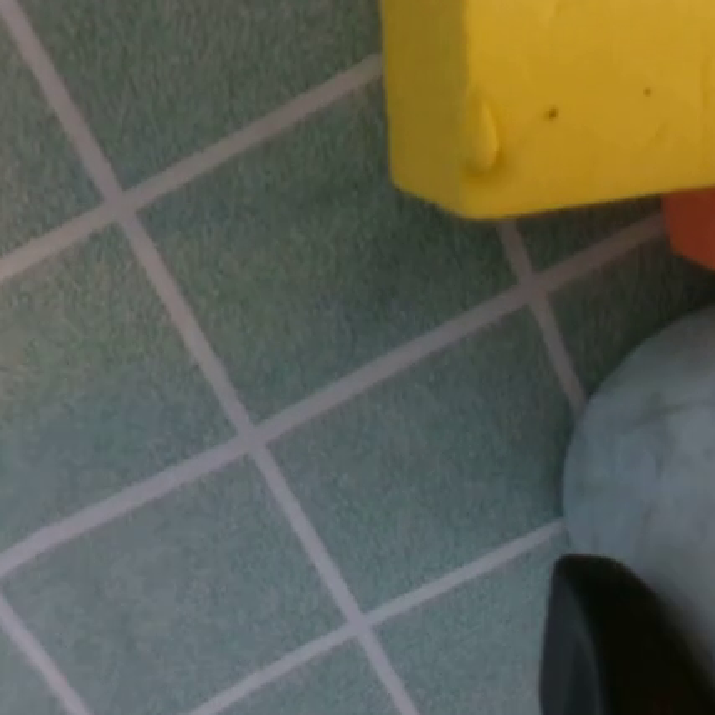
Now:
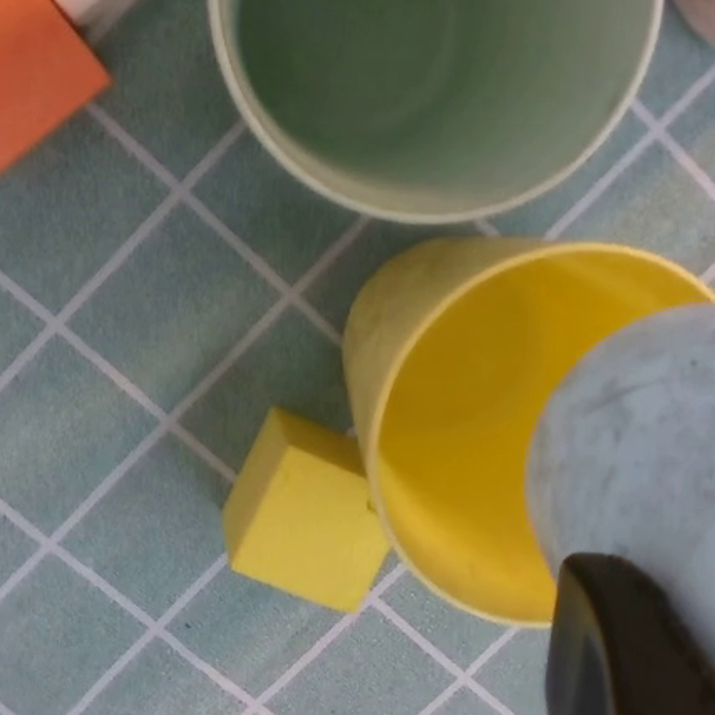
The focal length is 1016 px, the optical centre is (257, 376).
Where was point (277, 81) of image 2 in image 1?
out of view
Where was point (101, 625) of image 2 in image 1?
out of view
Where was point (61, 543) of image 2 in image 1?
out of view
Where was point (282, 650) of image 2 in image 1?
out of view
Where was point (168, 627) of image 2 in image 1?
out of view
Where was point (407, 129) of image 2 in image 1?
out of view
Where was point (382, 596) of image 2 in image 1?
out of view
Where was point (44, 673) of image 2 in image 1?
out of view
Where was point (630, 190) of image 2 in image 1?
out of view
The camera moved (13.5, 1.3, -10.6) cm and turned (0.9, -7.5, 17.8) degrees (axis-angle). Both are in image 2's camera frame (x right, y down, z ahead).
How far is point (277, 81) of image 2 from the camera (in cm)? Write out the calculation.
Match in image 1: out of view, so can't triangulate
Depth ≈ 25.3 cm
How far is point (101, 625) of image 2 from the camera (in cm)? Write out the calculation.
Match in image 1: out of view, so can't triangulate
Depth ≈ 28.6 cm
